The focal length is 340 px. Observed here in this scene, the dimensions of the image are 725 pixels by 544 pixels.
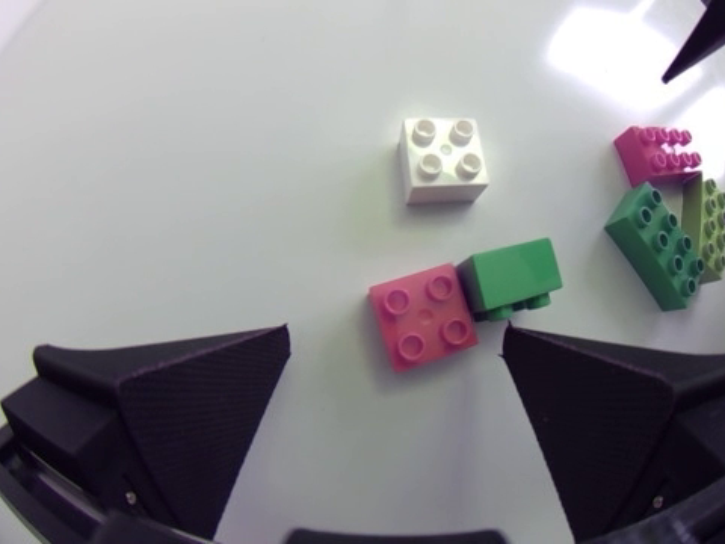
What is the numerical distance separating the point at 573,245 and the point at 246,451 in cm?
15.6

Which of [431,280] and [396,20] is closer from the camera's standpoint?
[431,280]

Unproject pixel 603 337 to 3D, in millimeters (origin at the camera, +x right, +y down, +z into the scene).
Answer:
(113, 34, 132)

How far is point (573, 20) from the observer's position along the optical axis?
16.4cm

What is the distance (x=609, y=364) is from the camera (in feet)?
0.174

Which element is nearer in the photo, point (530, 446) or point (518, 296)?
point (518, 296)

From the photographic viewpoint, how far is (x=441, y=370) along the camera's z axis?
131 mm

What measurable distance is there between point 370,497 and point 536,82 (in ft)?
0.738

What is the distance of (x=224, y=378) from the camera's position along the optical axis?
0.259 ft

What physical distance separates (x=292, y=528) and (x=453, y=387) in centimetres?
9.8

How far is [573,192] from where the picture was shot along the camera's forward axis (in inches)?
5.61

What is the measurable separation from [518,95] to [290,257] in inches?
5.59

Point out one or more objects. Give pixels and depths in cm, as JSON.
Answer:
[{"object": "small pink brick", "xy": [425, 315], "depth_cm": 11.6}, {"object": "small green brick", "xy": [511, 275], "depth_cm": 10.6}, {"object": "small white brick", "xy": [446, 156], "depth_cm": 12.5}]

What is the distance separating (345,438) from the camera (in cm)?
12.7

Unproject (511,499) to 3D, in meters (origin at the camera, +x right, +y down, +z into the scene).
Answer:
(0.064, 0.106, 0.121)

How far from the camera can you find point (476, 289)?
10.9cm

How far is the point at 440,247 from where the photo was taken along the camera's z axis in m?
0.139
